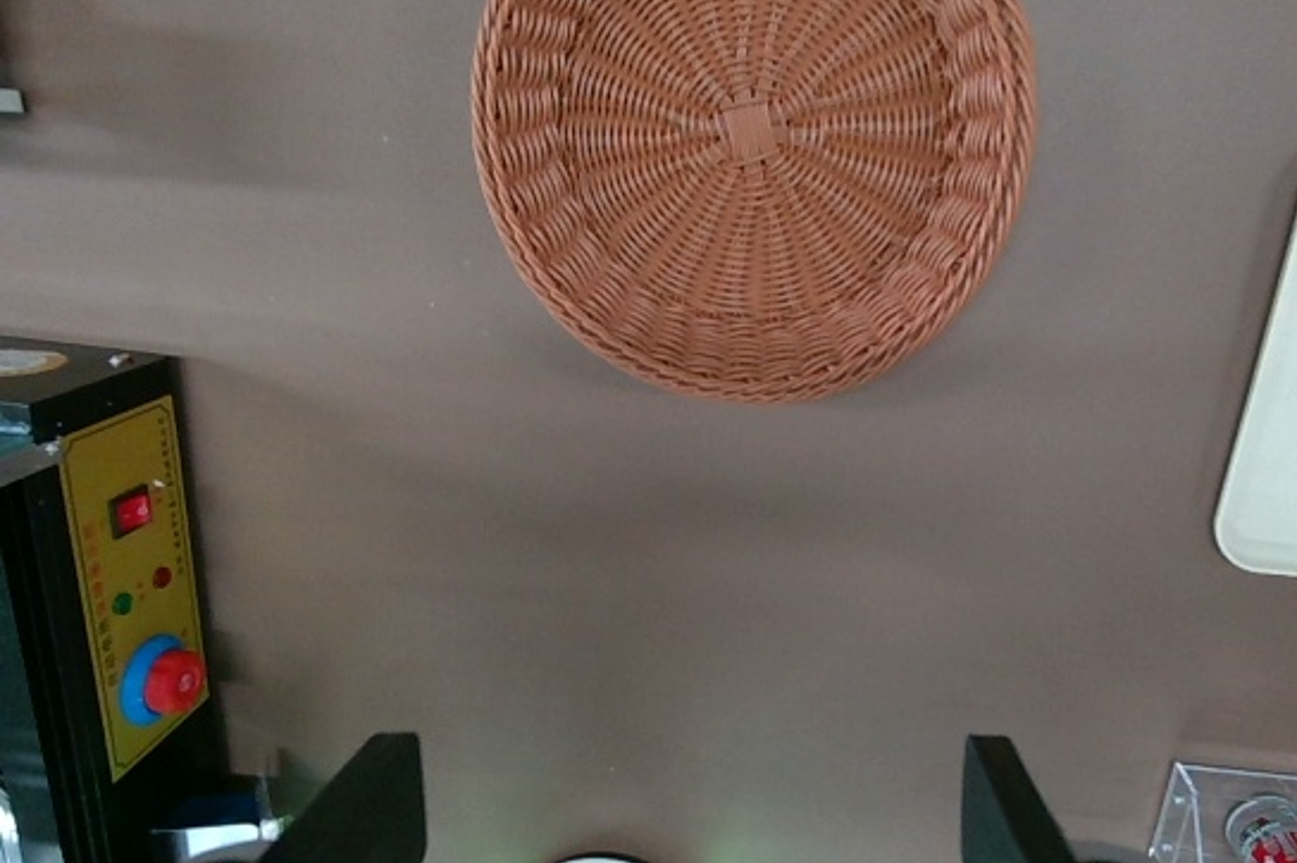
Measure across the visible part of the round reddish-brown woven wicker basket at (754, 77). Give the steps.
True size ≈ 29.2 cm
Edge pixels: (475, 134), (1031, 134)
Apparent size = 1031 - 475 = 556 px
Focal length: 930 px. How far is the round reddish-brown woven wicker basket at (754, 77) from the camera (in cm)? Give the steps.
Depth = focal length × true size / apparent size = 930 × 29.2 / 556 = 48.8 cm
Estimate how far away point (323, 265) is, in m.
0.571
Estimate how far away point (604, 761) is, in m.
0.680
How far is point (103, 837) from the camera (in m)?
0.575
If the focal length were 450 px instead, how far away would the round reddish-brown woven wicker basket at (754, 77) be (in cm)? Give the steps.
Depth = focal length × true size / apparent size = 450 × 29.2 / 556 = 23.6 cm
